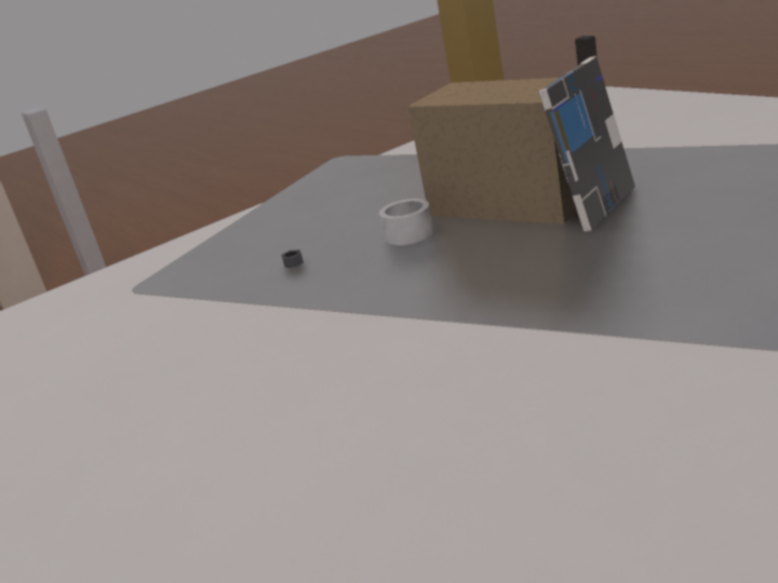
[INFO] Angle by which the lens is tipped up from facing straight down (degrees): 65 deg
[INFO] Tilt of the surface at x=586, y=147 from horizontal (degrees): 78 deg
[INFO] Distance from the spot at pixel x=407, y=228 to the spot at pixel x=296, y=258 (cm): 7 cm
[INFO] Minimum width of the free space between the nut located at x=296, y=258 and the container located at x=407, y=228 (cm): 5 cm
